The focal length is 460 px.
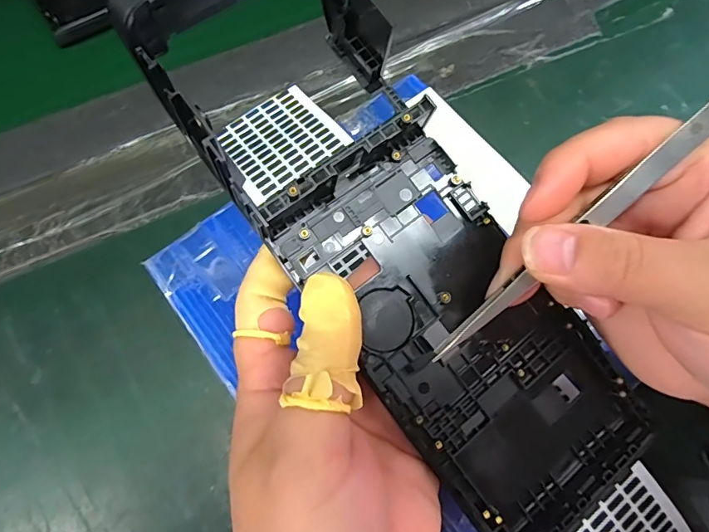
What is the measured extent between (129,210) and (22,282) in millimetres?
61

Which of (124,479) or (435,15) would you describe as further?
(435,15)

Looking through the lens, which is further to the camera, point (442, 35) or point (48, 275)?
point (442, 35)

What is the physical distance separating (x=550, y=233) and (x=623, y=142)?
0.113ft

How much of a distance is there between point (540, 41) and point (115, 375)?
320 mm

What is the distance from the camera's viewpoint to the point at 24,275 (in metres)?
0.241

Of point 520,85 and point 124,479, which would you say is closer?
point 124,479

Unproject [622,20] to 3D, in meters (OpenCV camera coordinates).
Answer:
(0.183, -0.168, 0.300)

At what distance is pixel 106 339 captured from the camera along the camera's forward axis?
241 mm

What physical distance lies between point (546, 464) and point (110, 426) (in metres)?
0.194

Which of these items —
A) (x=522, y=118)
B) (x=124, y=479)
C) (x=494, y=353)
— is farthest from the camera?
(x=522, y=118)

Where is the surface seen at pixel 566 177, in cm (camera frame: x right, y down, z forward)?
(6.2, -2.6, 13.2)

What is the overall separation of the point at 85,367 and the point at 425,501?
17.8cm

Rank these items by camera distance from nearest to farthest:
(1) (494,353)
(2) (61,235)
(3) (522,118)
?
(1) (494,353)
(2) (61,235)
(3) (522,118)

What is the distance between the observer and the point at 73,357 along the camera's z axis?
0.239m

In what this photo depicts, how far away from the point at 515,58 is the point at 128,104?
9.59 inches

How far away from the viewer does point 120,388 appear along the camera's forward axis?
23.5 cm

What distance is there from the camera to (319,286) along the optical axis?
0.141 metres

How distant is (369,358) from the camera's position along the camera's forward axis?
0.536 feet

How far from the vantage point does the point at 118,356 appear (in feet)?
0.785

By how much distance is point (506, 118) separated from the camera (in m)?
0.276

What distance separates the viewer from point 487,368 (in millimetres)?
167

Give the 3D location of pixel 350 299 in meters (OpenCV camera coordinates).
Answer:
(-0.001, 0.010, 0.141)
